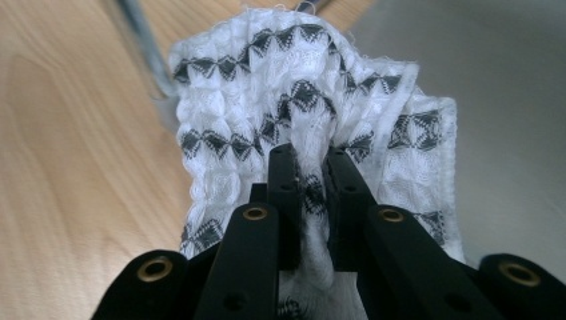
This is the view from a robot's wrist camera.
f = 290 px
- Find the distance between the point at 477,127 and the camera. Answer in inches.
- 5.6 inches
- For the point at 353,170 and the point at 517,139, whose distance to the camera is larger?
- the point at 517,139
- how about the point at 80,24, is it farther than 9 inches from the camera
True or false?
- false
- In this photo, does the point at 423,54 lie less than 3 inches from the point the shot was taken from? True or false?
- false
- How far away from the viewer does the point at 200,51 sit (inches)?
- 4.3 inches
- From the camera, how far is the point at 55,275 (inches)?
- 4.3 inches
